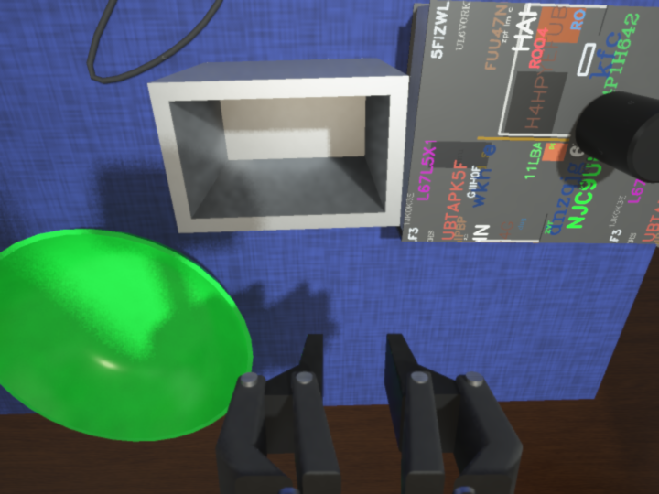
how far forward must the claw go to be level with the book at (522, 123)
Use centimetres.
9.3 centimetres
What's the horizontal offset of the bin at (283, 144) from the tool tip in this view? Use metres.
Left: 0.034 metres
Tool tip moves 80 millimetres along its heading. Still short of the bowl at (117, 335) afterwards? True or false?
True
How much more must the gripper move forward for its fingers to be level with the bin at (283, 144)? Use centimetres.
12.5 centimetres
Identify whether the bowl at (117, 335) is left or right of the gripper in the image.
Left
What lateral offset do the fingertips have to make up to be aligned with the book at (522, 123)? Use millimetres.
Right: 88 millimetres
